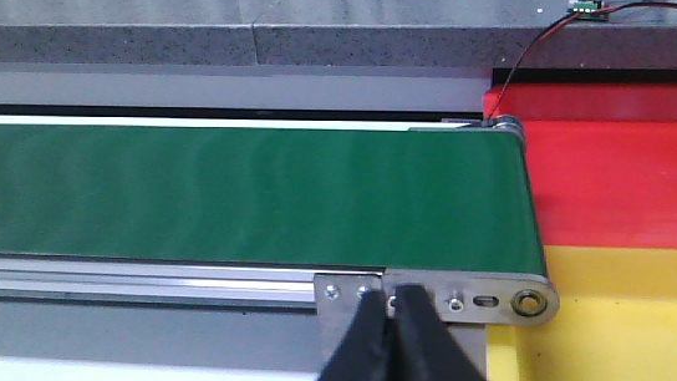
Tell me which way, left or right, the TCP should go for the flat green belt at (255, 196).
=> Left.
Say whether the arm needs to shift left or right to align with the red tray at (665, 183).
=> Right.
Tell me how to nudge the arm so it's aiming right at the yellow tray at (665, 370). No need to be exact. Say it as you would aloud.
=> Right: five inches and down: five inches.
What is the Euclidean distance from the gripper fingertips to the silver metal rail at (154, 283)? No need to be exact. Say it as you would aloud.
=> Nine inches.
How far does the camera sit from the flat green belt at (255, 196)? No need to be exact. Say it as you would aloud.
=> Fourteen inches.
